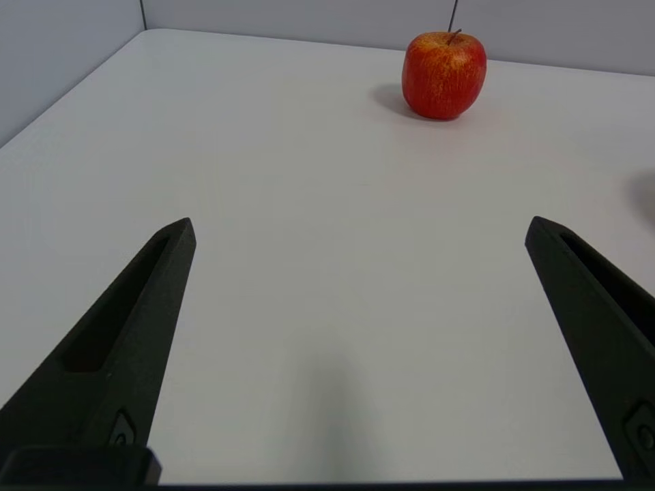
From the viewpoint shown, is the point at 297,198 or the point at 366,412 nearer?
the point at 366,412

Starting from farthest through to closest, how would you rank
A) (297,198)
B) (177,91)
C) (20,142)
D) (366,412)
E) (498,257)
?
(177,91), (20,142), (297,198), (498,257), (366,412)

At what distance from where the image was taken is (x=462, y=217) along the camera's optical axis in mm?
313

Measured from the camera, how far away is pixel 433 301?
9.79 inches

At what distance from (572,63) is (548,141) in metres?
0.271

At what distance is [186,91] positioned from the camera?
0.447 meters

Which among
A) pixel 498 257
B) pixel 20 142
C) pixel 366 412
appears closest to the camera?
pixel 366 412

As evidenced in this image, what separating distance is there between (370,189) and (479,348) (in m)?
0.149

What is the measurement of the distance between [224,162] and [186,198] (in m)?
0.053

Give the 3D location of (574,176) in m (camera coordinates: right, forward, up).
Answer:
(0.210, 0.370, 0.058)

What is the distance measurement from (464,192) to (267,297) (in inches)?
7.20

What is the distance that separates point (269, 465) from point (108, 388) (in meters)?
0.124

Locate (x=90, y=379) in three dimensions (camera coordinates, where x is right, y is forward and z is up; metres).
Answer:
(-0.038, 0.071, -0.022)

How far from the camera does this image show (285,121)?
40.9cm

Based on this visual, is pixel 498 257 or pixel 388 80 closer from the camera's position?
pixel 498 257

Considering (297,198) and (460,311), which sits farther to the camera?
(297,198)

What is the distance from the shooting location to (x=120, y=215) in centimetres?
28.8

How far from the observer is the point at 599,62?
60.1cm

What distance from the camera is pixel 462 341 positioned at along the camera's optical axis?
0.750ft

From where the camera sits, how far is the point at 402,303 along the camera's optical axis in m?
0.246

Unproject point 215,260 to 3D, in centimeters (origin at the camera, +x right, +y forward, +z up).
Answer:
(-6.7, 26.2, -0.9)

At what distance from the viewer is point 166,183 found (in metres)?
0.319

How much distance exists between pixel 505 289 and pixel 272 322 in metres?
0.139
